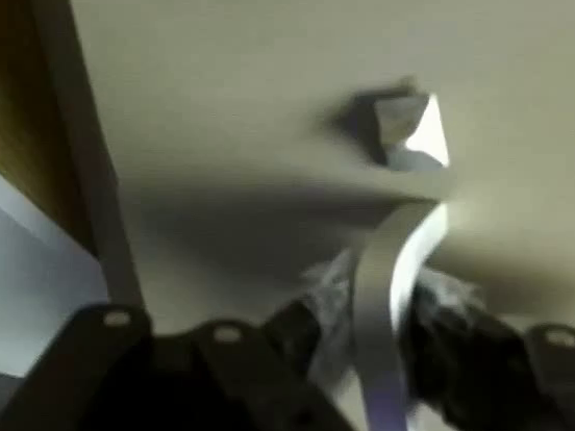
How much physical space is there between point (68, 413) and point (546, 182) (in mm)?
103

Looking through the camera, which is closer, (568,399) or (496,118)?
(568,399)

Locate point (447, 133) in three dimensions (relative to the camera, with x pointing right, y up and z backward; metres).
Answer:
(0.032, 0.016, -0.157)

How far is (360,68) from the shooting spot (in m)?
0.156

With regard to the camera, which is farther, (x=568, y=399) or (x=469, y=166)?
(x=469, y=166)

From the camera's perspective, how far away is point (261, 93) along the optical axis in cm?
16.6

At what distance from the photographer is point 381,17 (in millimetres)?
150

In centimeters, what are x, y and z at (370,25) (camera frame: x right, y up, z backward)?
(1.6, 3.7, -15.2)

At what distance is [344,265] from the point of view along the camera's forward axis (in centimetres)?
15.6

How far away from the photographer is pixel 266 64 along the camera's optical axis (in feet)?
0.534

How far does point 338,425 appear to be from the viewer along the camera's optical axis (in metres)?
0.095

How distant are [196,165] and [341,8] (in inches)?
2.03

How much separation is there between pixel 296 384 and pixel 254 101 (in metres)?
0.079

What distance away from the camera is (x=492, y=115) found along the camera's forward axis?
15.3cm

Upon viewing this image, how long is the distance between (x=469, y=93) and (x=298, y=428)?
0.083 metres

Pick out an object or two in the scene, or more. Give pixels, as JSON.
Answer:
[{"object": "handle", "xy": [377, 281]}]

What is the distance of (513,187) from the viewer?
15.8 centimetres
